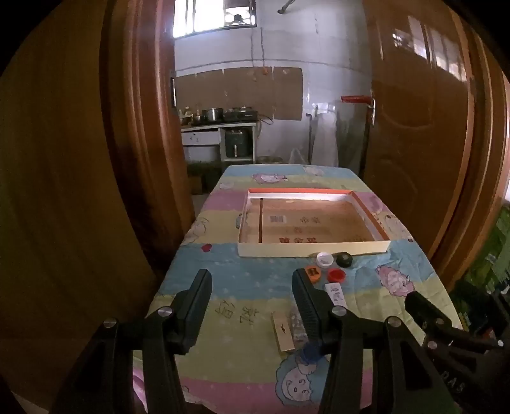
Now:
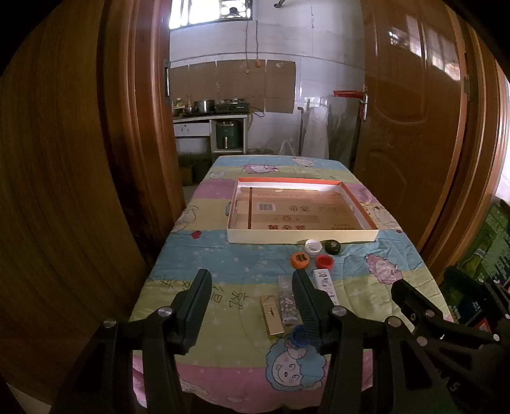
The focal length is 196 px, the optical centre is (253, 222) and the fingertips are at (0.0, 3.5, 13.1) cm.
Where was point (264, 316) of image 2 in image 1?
[275, 332]
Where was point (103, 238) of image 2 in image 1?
[110, 252]
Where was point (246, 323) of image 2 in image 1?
[257, 339]
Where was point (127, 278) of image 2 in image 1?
[136, 292]
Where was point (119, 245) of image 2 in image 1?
[128, 260]
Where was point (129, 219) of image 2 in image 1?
[138, 232]
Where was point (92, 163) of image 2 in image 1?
[97, 176]
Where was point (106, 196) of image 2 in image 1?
[113, 210]
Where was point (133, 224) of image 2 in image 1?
[141, 237]
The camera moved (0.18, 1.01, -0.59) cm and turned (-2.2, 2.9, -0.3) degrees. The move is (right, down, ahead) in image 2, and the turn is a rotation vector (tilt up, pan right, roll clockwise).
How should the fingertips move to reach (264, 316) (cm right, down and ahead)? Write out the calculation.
In image 1: (275, 332)
Lens distortion: too large to triangulate
Estimated depth ~ 23.1 cm
Right of the camera ~ 1.5 cm
Down from the camera ~ 12.0 cm
From the fingertips = (right, down, depth) - fingertips = (1.5, 12.0, 23.1) - (0.0, 3.5, 13.1) = (1.5, 8.5, 10.0) cm
Would closing now pinch that exact spot? no
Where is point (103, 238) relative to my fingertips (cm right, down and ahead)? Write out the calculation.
In image 1: (110, 252)
Lens distortion: too large to triangulate
Estimated depth ~ 19.9 cm
Right of the camera ~ -19.4 cm
Down from the camera ~ 2.0 cm
From the fingertips = (right, down, depth) - fingertips = (-19.4, 2.0, 19.9) - (0.0, 3.5, 13.1) = (-19.4, -1.5, 6.8) cm
Would closing now pinch that exact spot? no
